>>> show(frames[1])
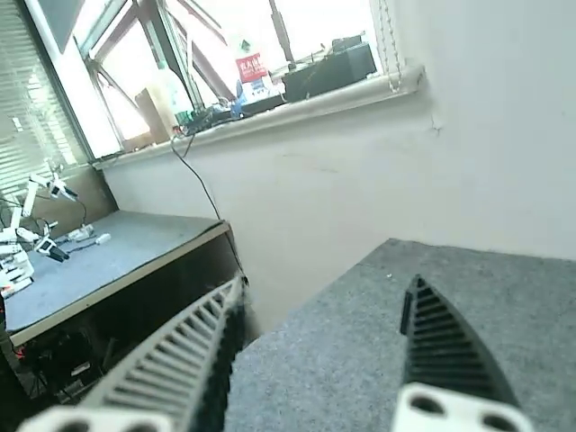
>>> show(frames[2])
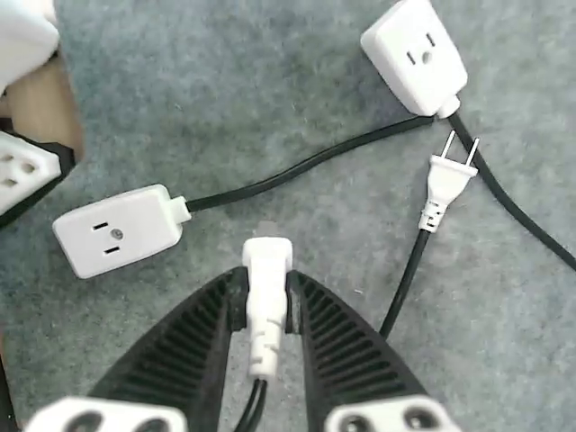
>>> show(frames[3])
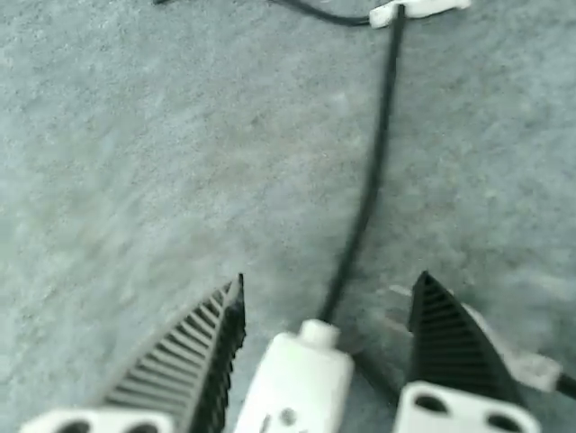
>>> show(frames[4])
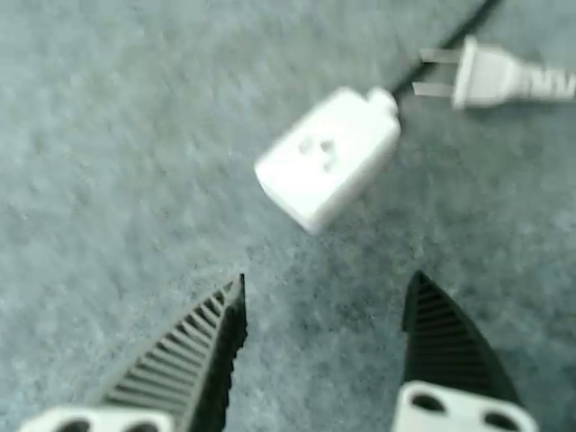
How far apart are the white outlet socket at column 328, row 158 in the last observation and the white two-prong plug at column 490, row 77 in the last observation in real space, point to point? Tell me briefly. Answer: I get 0.067 m.
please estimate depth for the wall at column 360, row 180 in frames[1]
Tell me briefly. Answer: About 0.783 m.
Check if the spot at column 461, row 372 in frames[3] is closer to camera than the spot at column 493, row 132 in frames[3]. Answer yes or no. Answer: yes
